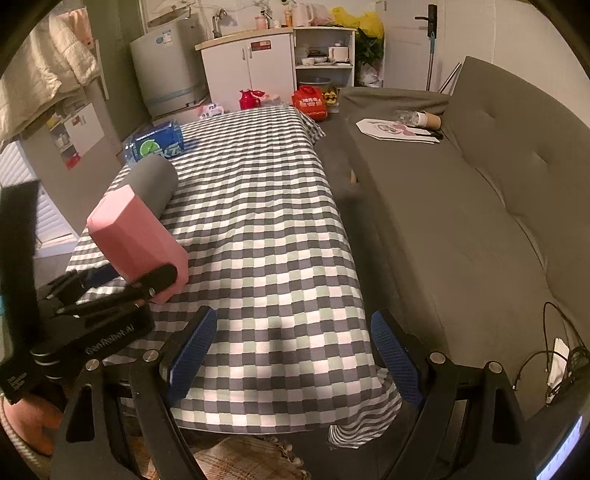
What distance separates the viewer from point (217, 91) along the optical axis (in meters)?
1.460

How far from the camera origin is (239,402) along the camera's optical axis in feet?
0.428

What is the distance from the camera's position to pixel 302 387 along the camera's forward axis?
0.447 ft

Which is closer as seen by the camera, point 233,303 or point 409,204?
point 233,303

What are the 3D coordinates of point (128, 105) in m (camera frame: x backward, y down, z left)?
(-1.167, -1.136, 1.324)

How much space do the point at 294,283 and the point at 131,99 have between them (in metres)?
2.076

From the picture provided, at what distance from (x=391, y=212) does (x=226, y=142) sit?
1.367ft

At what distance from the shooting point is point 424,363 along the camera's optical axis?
6.7 cm

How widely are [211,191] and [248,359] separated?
0.212m

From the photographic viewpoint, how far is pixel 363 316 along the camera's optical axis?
6.71 inches

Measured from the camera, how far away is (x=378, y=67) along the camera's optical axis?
1.478 meters

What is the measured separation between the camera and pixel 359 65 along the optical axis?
1.485 metres

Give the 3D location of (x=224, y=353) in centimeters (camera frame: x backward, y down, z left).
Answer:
(-15.4, 8.0, 5.4)

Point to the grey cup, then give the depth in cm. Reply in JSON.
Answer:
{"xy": [155, 181], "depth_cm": 22.1}

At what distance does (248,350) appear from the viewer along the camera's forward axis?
0.512 ft

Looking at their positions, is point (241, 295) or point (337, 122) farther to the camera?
point (337, 122)

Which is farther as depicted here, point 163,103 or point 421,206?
point 163,103

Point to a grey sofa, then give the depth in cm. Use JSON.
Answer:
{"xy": [461, 229], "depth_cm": 47.1}

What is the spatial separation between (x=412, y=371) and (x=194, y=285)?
185 mm
